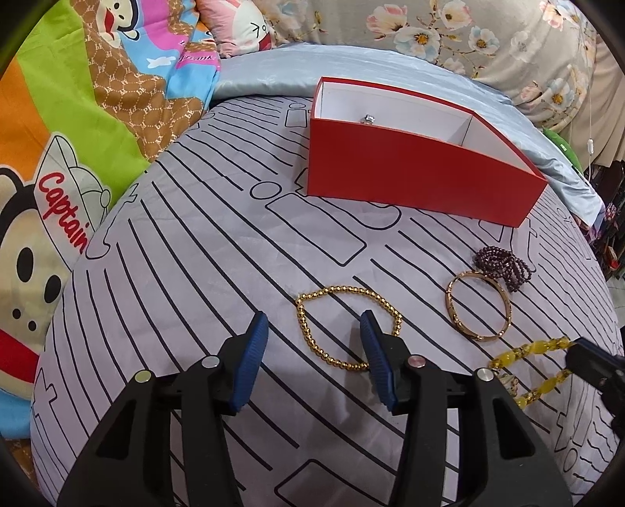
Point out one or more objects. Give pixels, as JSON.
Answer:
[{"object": "cartoon monkey blanket", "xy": [58, 175]}, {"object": "gold bead bracelet", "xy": [344, 323]}]

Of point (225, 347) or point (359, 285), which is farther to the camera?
point (359, 285)

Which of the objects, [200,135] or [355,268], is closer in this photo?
[355,268]

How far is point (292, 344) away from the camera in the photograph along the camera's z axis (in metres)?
0.12

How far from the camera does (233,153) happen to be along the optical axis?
22.3 centimetres

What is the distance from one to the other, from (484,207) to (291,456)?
0.759 feet

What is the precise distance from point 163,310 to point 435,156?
0.21m

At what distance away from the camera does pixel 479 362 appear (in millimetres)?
110

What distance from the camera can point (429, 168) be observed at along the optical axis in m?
0.15

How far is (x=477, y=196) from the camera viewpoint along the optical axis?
0.17 meters

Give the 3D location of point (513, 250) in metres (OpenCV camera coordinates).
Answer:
(0.188, -0.003, 0.167)

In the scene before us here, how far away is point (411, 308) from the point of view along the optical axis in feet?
0.44

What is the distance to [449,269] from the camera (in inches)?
5.95

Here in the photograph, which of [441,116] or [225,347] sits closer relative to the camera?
[225,347]

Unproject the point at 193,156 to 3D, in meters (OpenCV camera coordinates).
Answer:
(-0.127, -0.103, 0.220)

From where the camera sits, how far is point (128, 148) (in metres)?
0.21

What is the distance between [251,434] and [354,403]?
53mm

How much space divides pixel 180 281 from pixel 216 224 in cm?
5.0
